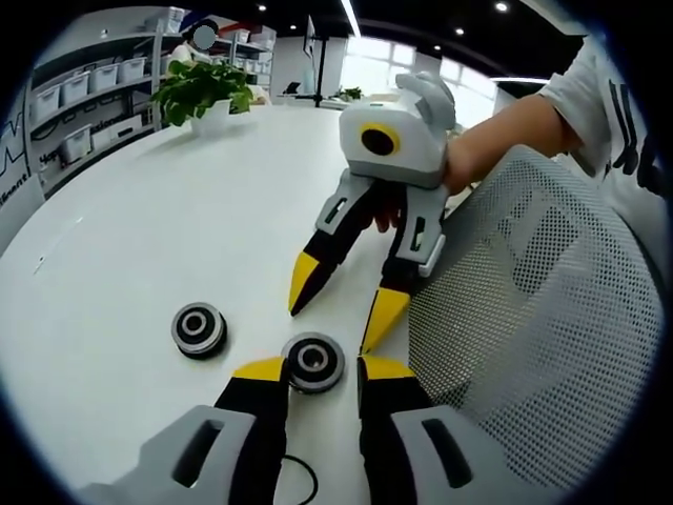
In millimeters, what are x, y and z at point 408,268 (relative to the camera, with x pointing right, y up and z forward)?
(50, -8, 139)

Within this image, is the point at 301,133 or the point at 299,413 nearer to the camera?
the point at 299,413

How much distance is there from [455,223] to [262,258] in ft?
0.667

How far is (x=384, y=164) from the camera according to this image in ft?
0.487

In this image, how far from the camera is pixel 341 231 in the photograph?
17.5cm

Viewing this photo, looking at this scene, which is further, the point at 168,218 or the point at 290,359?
the point at 168,218

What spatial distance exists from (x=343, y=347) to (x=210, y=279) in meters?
0.134

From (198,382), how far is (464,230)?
0.268m

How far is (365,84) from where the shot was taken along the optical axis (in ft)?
12.837

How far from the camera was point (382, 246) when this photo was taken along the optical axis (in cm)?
25.7

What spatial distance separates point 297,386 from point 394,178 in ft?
0.529

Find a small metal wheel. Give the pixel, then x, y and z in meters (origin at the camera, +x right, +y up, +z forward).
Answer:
(312, 363), at (-0.013, -0.070, 0.133)

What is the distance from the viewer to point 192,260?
199mm

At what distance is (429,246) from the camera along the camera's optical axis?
139 millimetres

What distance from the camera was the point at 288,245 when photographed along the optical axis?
236mm

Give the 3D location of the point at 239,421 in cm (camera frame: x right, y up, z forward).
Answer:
(-3.0, -5.3, 5.3)

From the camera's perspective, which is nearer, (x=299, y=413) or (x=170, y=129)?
(x=299, y=413)

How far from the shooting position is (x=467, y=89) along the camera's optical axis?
333.5 centimetres
